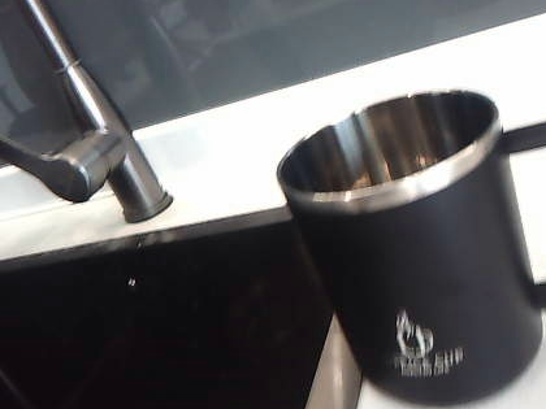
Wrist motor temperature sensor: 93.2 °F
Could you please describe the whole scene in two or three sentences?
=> A black mug with a shiny metal rim and interior stands on a light surface beside a dark sink. A metallic faucet with a lever handle is mounted behind the sink on the left. The photo is tilted and slightly blurry, with a dark grey panel or wall in the background.
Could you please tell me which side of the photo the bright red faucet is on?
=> The faucet is on the left side, but it is a metallic grey rather than bright red.
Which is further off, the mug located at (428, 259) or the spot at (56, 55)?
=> spot at (56, 55)
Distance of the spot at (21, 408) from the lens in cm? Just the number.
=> 64.4
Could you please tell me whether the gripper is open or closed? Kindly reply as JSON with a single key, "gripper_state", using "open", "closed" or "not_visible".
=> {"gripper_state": "not_visible"}
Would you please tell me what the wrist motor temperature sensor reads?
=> 93.2 °F
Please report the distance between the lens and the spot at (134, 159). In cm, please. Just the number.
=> 53.2
